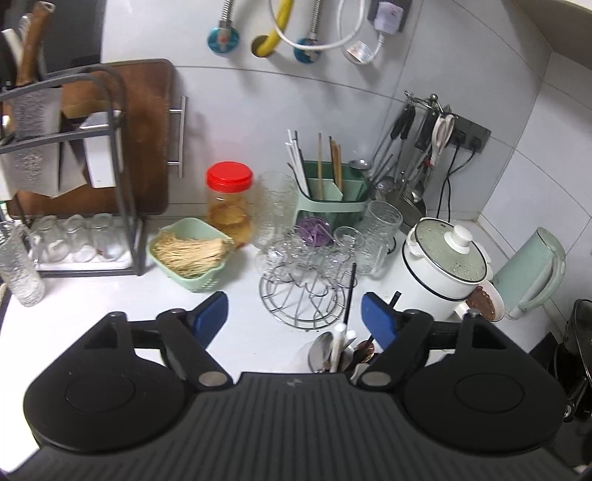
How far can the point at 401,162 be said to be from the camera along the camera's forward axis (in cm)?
62.0

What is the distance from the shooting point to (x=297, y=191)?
549mm

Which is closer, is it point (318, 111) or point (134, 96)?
point (134, 96)

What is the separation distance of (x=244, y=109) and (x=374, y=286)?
466mm

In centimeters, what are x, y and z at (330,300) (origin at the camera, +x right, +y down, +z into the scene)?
(7.1, 13.4, 53.9)

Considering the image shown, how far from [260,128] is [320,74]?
0.165 meters

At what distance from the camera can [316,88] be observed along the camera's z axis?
50.7 cm

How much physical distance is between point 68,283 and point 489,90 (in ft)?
3.787

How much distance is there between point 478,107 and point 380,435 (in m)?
0.871

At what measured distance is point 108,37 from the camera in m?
0.314

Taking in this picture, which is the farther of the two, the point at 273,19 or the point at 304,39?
the point at 304,39

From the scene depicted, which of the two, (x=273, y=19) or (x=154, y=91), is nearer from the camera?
(x=273, y=19)

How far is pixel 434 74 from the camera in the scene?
0.528 m

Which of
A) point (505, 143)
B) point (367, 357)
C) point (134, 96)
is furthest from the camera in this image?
point (505, 143)

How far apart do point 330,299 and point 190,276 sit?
27.4cm

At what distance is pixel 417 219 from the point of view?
63.4 centimetres

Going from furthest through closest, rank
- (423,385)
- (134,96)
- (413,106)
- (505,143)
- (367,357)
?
(505,143) → (413,106) → (134,96) → (367,357) → (423,385)

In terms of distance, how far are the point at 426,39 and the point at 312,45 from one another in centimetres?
28.8

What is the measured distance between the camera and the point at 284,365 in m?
0.418

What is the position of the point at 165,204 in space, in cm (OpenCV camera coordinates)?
(-25.3, -5.7, 50.2)

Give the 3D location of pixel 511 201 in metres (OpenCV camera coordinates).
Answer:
(0.819, -0.119, 0.810)

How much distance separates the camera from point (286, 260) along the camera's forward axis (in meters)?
0.486

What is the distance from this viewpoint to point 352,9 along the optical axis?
398mm
